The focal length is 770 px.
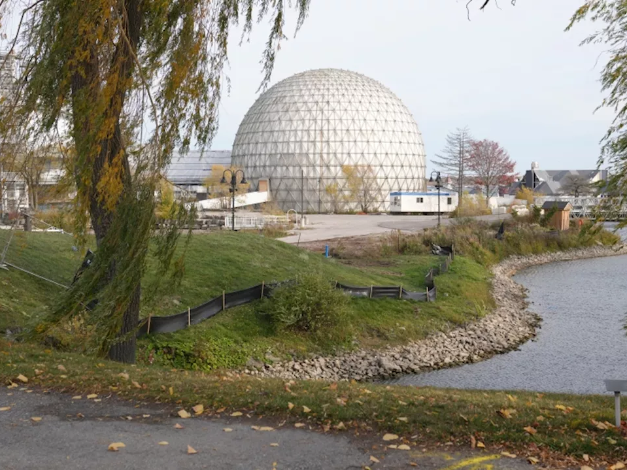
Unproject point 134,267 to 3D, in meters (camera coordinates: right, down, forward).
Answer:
(-2.41, 0.44, 10.35)

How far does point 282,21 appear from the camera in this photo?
11.7 m

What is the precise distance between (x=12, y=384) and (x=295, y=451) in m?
3.90

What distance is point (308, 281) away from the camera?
819 inches

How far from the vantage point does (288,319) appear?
2023cm

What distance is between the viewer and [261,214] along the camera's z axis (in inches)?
2284

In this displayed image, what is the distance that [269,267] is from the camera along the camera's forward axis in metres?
26.2

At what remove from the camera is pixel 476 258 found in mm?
40295

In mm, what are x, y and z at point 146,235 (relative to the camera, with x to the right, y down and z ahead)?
(-2252, 9, 10341)

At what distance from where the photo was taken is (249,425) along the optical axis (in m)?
7.23

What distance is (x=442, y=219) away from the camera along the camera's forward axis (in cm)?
6010

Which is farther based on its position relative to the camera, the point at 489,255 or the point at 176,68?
the point at 489,255

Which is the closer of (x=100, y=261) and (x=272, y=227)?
(x=100, y=261)

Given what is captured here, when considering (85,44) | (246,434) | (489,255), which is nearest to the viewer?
(246,434)

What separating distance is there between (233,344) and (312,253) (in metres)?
13.1

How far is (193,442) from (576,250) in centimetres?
4769

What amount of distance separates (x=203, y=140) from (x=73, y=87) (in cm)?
193

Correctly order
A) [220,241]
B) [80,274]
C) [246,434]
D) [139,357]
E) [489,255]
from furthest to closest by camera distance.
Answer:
1. [489,255]
2. [220,241]
3. [139,357]
4. [80,274]
5. [246,434]

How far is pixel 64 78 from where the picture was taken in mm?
10013

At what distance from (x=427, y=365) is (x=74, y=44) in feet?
46.7

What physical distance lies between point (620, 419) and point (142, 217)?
248 inches

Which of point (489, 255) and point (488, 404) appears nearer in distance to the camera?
point (488, 404)

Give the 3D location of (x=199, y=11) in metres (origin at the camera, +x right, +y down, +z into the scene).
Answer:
(-1.60, -3.15, 10.83)
